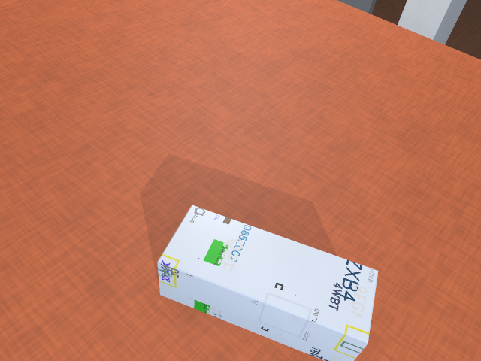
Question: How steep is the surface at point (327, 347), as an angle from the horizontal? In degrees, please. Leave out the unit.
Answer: 90

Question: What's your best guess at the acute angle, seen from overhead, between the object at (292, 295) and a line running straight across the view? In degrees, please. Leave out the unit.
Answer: 20

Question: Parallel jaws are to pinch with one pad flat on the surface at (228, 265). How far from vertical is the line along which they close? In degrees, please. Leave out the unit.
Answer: 0

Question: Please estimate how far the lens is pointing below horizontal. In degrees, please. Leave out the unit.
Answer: 46

